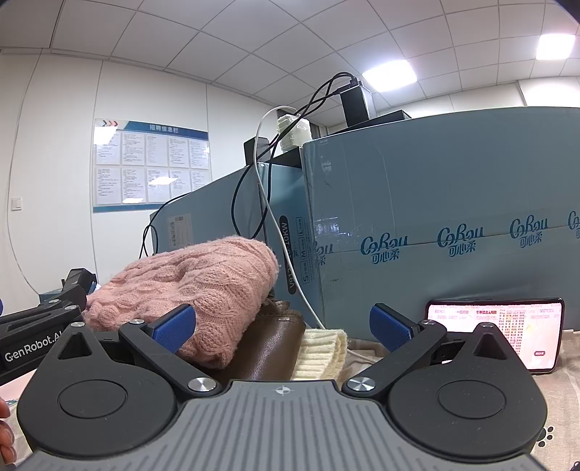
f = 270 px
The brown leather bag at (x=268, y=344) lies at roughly 208 mm from the camera.
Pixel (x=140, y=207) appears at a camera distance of 2021 mm.
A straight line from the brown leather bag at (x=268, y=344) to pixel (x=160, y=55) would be 2722 mm long.
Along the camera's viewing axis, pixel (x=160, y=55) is 1893 mm out.
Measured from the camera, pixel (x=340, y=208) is 312 mm away.
